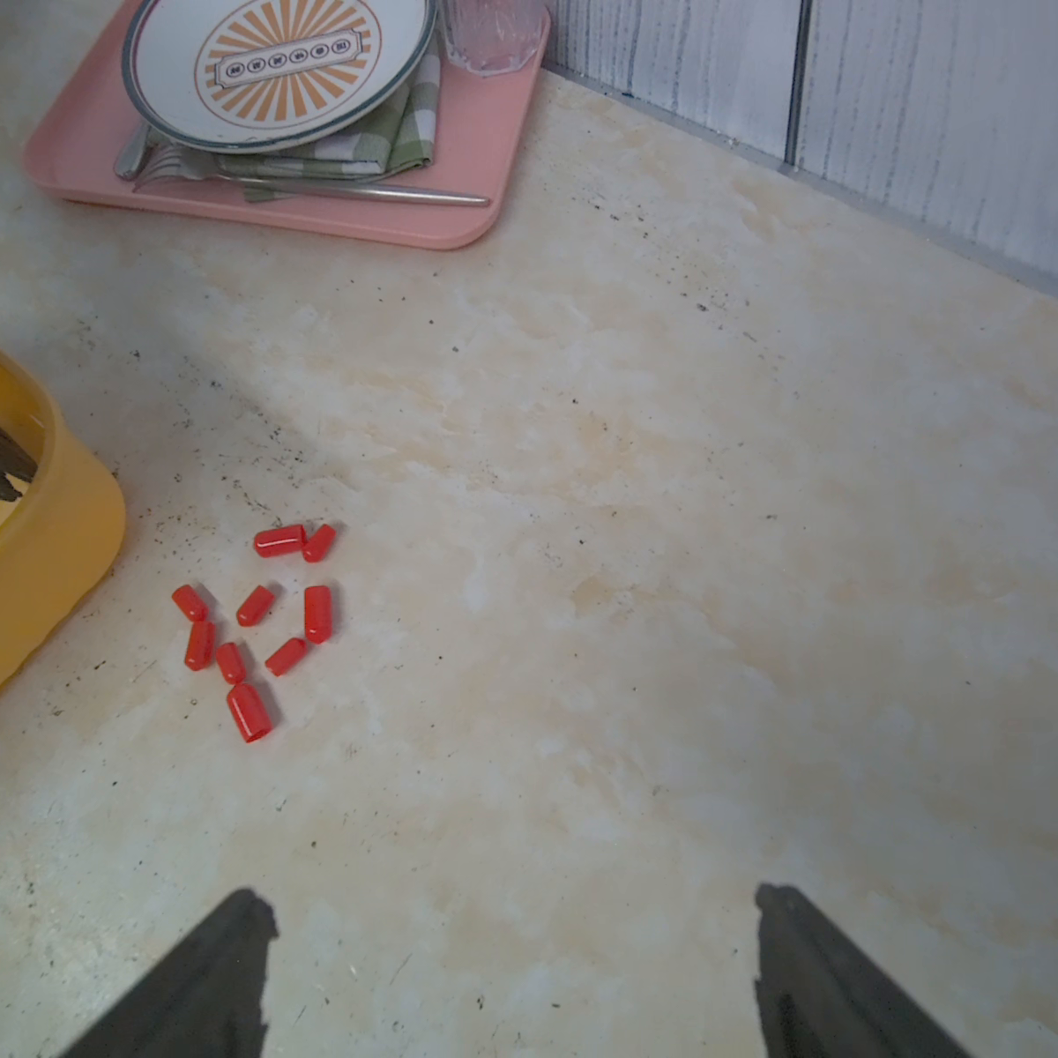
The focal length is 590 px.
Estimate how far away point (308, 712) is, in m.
0.258
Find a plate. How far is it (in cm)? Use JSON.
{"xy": [242, 78], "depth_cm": 37.2}
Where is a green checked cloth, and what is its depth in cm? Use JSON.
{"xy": [383, 145], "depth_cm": 35.1}
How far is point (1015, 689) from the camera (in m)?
0.253
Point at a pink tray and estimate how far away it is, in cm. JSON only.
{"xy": [84, 130], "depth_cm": 38.4}
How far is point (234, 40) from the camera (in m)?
0.383
